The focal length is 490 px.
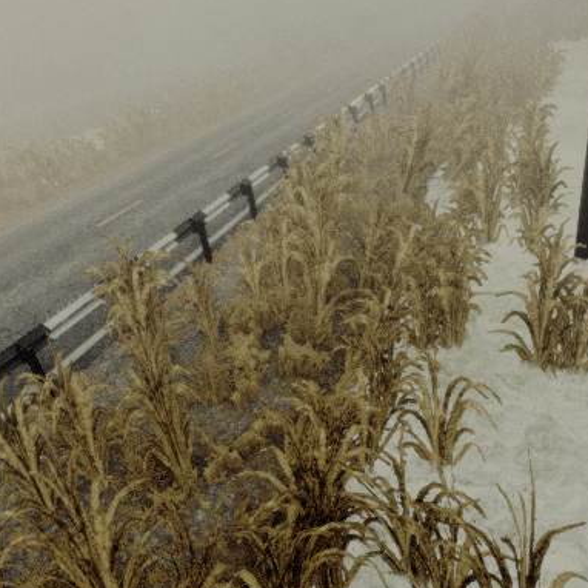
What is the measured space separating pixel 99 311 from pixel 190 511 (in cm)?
438

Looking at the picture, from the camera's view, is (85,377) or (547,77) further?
(547,77)

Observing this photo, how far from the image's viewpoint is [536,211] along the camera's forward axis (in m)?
8.18

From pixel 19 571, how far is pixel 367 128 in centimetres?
1158

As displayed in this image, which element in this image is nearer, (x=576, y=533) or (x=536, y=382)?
(x=576, y=533)

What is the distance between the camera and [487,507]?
4.97 m

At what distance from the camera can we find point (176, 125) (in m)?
25.3

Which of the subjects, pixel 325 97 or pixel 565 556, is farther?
pixel 325 97

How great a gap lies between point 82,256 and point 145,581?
762 centimetres

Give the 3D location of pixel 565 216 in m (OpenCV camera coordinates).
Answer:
(5.36, -1.60, 10.42)

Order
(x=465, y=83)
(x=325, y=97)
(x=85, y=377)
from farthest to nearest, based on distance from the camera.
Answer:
(x=325, y=97) → (x=465, y=83) → (x=85, y=377)

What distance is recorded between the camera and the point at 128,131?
21679mm

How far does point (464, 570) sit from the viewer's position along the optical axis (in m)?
3.64

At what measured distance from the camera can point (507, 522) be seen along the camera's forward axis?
4.82 metres

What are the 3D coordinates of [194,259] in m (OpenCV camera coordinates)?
(-1.95, -0.69, 9.36)

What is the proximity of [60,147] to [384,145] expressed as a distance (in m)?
13.1

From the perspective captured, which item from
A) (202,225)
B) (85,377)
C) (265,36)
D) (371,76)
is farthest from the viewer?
(265,36)

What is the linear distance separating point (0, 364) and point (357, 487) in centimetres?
436

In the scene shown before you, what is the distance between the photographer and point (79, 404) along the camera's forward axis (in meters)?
4.51
